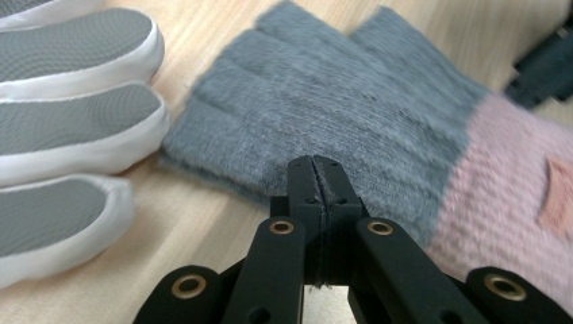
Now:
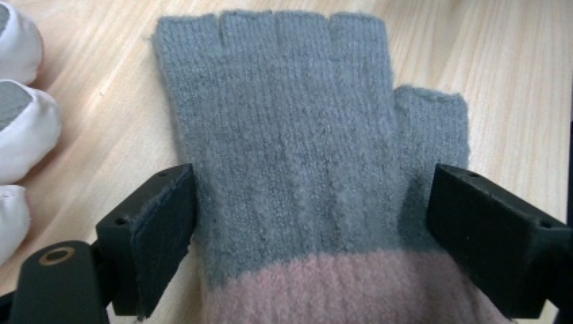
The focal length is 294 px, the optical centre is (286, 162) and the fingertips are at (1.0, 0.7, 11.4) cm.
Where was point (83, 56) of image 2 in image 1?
[170, 50]
